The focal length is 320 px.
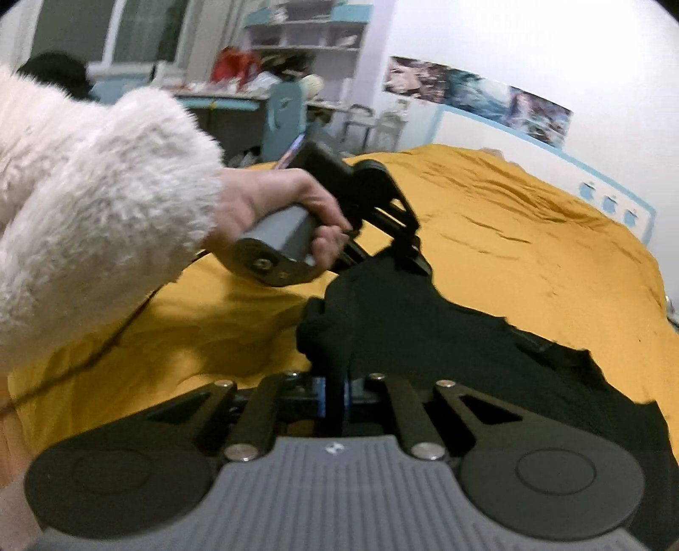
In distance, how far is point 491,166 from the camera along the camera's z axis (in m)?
1.526

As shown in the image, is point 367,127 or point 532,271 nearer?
point 532,271

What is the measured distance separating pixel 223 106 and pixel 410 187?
1709 millimetres

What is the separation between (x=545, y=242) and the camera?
103.1cm

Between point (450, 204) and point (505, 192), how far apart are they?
62.2 cm

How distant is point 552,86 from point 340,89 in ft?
5.012

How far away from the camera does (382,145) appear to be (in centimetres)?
207.1

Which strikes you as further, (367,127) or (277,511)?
(367,127)

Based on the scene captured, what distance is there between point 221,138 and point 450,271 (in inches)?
107.57

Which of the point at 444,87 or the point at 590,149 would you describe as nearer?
the point at 590,149

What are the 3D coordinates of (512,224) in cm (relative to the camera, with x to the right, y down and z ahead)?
(68.4, -24.8, 110.5)

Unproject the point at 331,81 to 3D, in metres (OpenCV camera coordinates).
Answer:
(-0.060, -1.623, 2.134)

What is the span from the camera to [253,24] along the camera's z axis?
220.0cm

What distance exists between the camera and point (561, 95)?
140.1 cm

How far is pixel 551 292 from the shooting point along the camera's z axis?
0.586m

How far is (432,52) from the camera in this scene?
1789 mm

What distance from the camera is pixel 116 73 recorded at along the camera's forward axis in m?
1.687

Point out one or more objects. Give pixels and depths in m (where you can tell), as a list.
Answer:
- black knit garment [425,331]
- mustard-yellow bed cover [531,237]: 1.006 m
